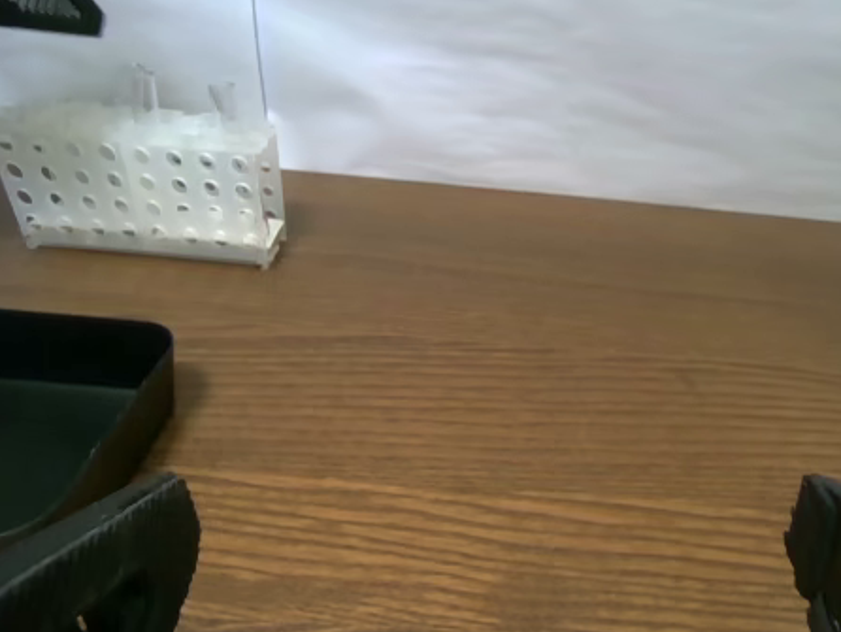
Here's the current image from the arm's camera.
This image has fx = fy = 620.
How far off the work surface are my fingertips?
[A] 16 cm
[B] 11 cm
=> A
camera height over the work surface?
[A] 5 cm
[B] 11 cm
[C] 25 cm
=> C
